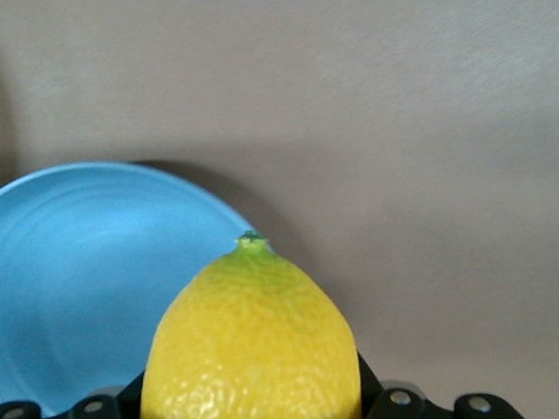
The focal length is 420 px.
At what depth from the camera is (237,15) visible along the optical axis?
8.09 inches

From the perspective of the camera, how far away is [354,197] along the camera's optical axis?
0.730ft

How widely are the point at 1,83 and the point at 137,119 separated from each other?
74mm

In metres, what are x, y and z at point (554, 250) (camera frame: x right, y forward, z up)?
(0.148, 0.222, -0.022)

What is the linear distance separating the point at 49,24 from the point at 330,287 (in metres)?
0.201

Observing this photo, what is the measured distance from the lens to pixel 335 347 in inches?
4.36

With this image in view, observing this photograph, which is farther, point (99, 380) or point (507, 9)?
point (99, 380)

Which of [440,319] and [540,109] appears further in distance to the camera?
[440,319]

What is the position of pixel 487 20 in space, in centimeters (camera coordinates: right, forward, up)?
(10.2, 19.8, 9.2)

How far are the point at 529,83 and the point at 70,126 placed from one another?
0.237 m

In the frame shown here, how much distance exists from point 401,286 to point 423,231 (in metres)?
0.033

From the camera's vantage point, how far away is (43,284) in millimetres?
237

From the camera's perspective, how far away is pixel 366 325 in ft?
0.782

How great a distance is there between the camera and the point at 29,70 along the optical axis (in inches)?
8.57

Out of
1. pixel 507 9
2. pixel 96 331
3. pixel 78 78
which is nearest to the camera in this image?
pixel 507 9

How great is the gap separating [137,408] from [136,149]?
0.465 feet

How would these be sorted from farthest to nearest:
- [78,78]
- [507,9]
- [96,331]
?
1. [96,331]
2. [78,78]
3. [507,9]

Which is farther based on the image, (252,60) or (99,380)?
(99,380)

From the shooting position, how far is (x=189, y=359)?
0.102 metres

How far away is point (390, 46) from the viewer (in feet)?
0.670

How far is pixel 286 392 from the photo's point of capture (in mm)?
98

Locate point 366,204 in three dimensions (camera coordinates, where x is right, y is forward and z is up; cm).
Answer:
(4.6, 22.3, 0.3)

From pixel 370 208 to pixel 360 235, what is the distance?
15mm
